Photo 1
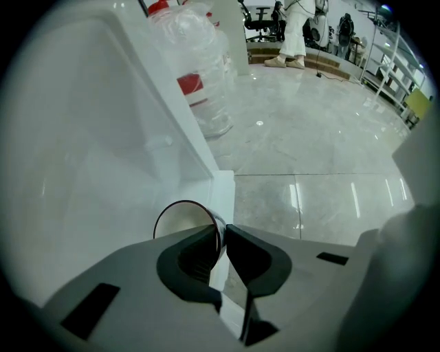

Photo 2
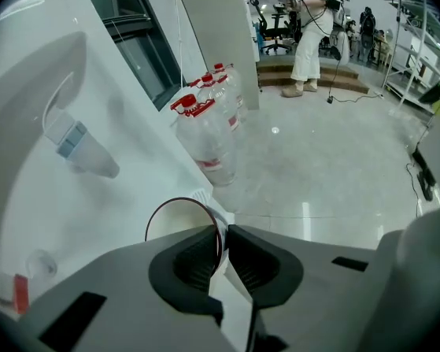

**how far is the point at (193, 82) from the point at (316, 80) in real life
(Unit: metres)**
1.577

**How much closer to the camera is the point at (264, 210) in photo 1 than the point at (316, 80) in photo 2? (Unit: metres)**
0.731

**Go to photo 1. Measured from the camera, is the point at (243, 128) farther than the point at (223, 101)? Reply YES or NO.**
YES

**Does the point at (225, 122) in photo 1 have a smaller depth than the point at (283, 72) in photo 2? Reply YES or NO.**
YES

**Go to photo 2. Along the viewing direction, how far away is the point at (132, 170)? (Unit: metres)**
0.140

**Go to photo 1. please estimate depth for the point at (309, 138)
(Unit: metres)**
0.329

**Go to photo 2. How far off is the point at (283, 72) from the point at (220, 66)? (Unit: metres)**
1.409

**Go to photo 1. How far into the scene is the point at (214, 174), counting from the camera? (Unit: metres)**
0.262

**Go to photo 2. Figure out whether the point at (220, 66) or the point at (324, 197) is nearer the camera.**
point at (324, 197)

